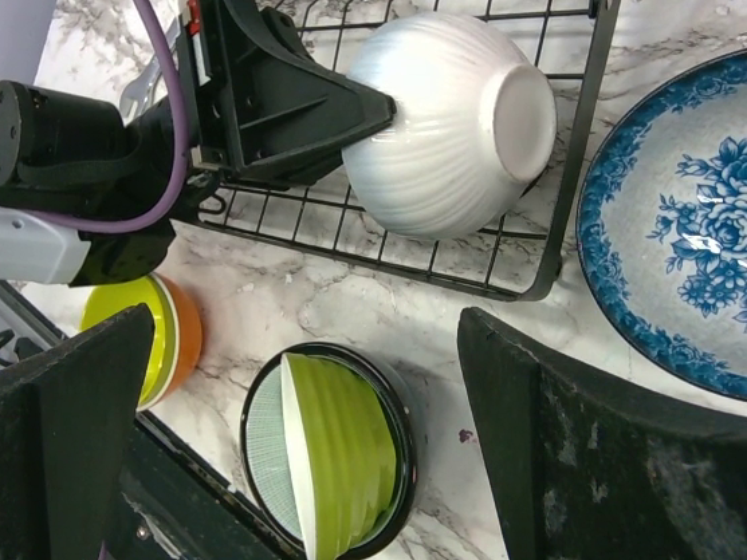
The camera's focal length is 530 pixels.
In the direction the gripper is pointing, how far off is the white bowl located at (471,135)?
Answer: 10.8 cm.
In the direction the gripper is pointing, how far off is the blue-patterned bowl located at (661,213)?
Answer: 7.5 cm.
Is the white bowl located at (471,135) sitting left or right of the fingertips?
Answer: Right.
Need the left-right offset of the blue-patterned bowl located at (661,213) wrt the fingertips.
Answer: Right: 15.3 cm.
